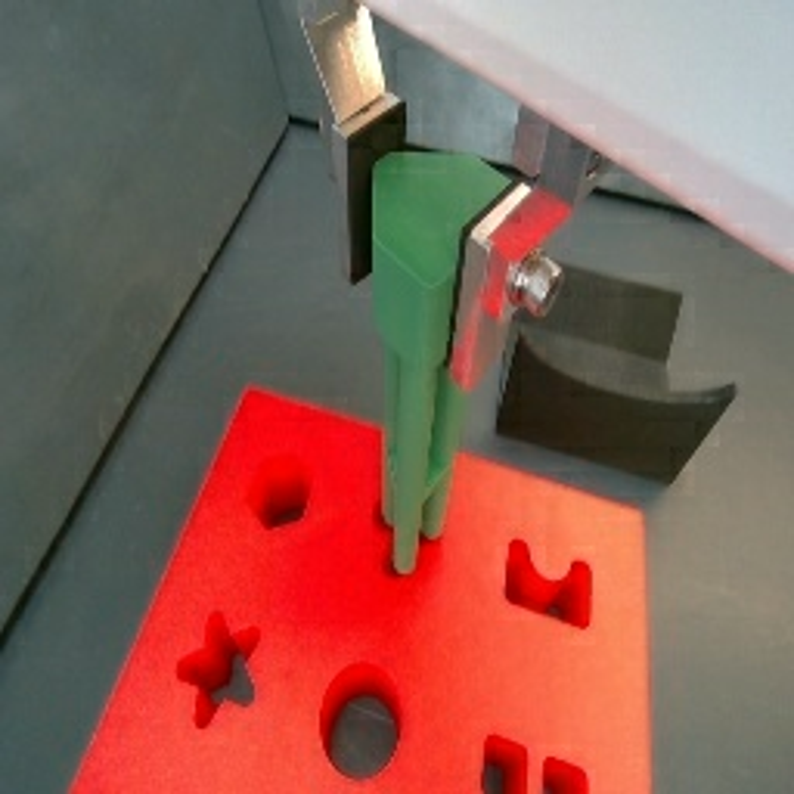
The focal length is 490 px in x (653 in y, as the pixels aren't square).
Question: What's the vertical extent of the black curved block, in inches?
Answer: ~2.5 in.

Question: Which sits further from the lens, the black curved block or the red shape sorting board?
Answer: The black curved block.

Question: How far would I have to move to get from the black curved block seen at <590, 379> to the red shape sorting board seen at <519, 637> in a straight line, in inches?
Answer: ~4.9 in.

